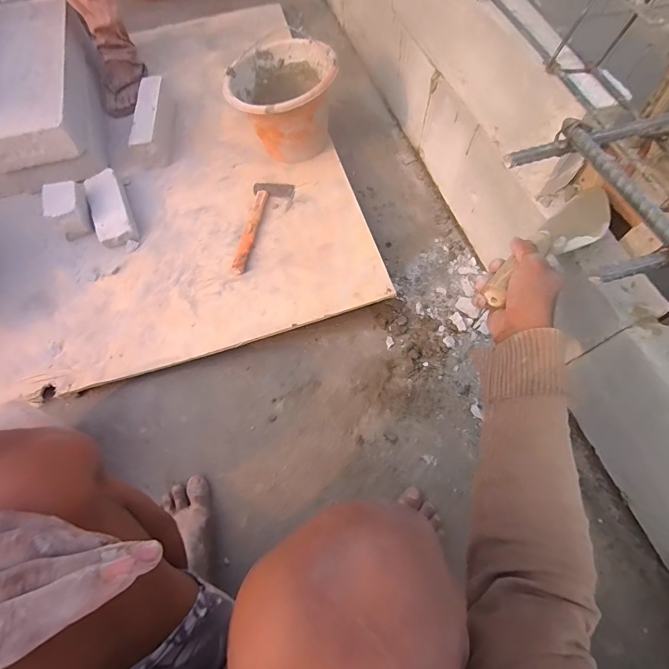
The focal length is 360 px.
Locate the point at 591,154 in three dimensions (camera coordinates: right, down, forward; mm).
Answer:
(177, -124, 251)

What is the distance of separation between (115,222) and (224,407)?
0.480 m

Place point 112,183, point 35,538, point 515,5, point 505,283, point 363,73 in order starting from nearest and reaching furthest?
1. point 35,538
2. point 505,283
3. point 515,5
4. point 112,183
5. point 363,73

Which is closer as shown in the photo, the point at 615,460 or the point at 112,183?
the point at 615,460

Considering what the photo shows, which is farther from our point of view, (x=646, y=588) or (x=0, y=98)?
(x=0, y=98)

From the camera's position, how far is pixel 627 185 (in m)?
0.235

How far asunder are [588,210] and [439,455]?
1.449 ft

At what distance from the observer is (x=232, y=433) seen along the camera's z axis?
2.141ft

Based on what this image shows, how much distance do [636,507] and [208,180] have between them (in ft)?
3.491

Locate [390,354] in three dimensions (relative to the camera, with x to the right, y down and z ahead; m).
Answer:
(0.108, 0.038, 0.701)

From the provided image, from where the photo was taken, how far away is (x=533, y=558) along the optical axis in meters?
0.295

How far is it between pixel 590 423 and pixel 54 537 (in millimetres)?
694

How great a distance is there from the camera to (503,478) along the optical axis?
0.341 meters

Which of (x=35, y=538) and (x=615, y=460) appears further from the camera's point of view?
(x=615, y=460)

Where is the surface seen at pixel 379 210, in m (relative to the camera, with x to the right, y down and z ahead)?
(0.104, -0.291, 0.851)

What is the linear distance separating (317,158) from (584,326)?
0.686 metres

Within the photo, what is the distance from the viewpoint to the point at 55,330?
2.370ft

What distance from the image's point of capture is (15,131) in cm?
77.3

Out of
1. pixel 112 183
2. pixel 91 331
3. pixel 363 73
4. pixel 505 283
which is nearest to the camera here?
pixel 505 283

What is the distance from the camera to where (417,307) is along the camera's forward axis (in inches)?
29.04

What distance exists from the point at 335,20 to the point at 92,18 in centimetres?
69.8

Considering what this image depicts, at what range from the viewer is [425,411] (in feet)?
2.150

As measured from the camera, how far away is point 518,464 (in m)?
0.339
